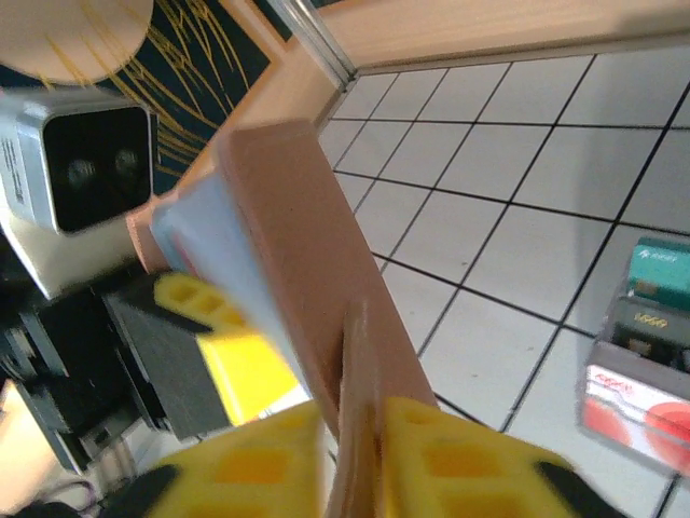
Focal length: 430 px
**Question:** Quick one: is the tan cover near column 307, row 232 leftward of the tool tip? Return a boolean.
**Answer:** True

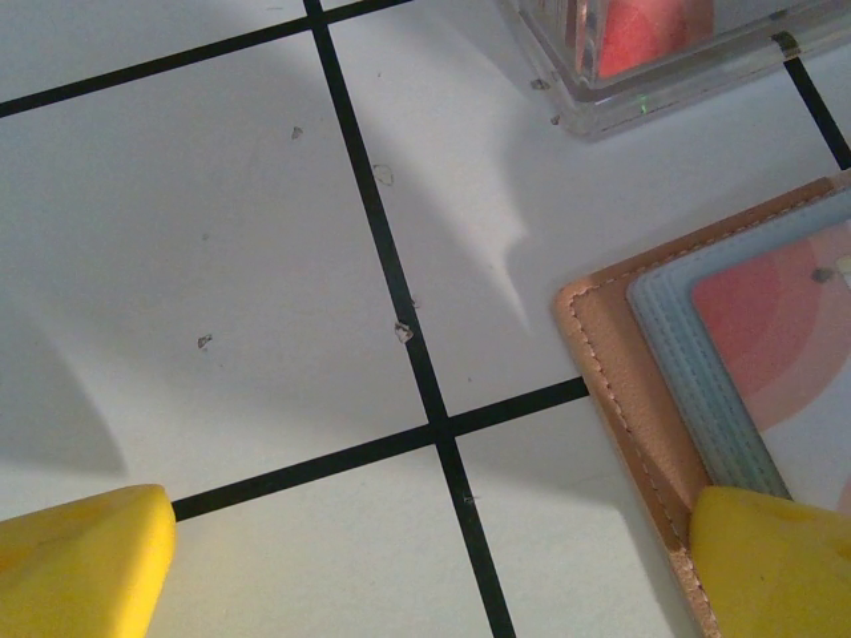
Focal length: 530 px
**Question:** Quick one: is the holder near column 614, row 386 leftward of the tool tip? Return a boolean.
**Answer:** False

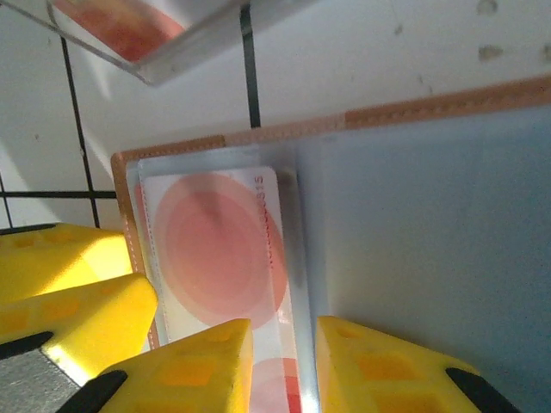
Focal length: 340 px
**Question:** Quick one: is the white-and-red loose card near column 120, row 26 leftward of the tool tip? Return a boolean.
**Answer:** True

